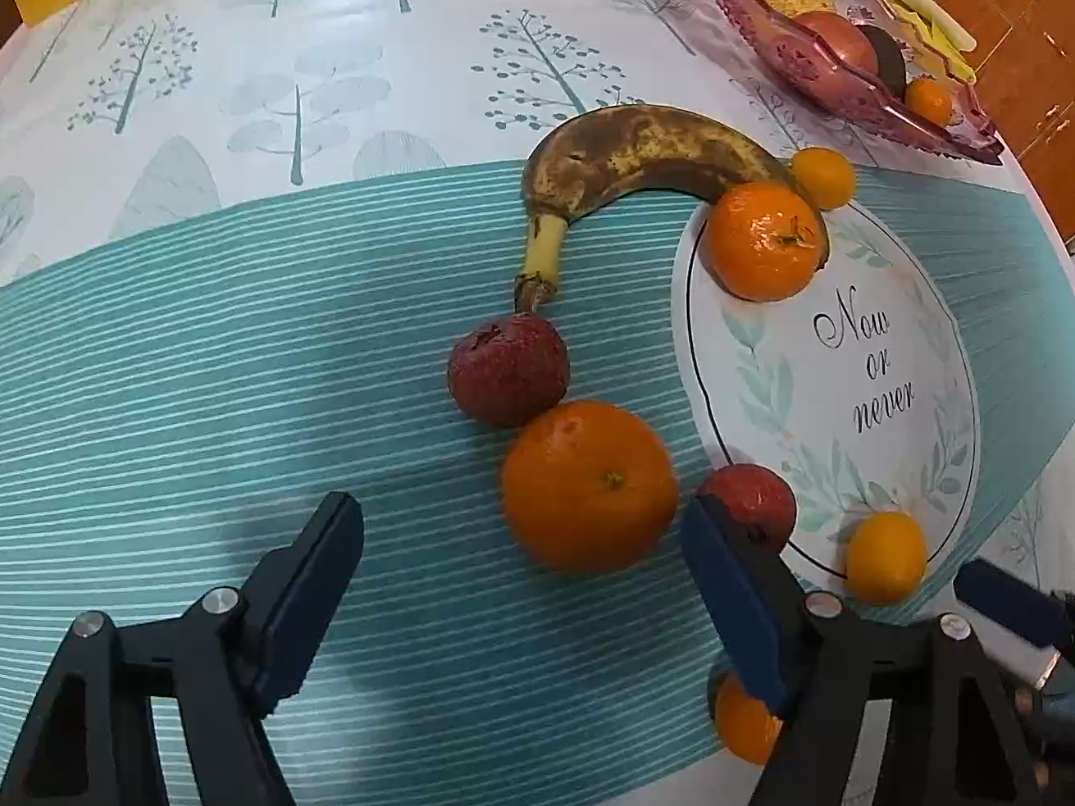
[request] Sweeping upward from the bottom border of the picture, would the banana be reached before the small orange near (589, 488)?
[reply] No.
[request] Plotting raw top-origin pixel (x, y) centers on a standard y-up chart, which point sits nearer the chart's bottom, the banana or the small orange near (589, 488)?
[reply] The banana.
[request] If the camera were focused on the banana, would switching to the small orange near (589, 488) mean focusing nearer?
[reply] Yes.
